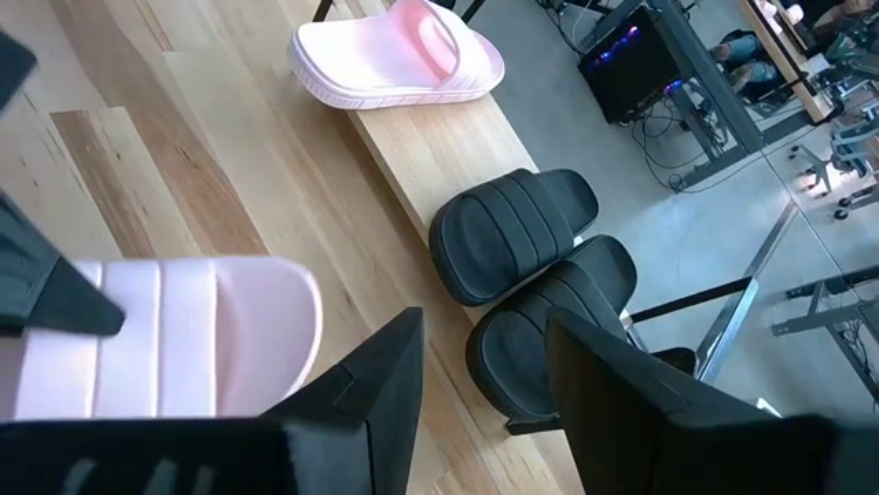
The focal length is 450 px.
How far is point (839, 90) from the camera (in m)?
2.51
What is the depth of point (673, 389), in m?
0.07
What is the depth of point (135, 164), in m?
0.32
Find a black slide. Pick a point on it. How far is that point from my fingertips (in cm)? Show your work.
Where the fingertips would meet: at (491, 324), depth ≈ 10.9 cm
Black slide: at (508, 226), depth ≈ 37.4 cm
Ahead = object depth - fingertip depth = 37.4 - 10.9 = 26.5 cm
Right of the fingertips ≈ 4.0 cm
Down from the fingertips ≈ -3.7 cm
Total distance = sqrt(ahead^2 + right^2 + down^2) = sqrt(26.5^2 + 4.0^2 + (-3.7)^2) = 27.1 cm
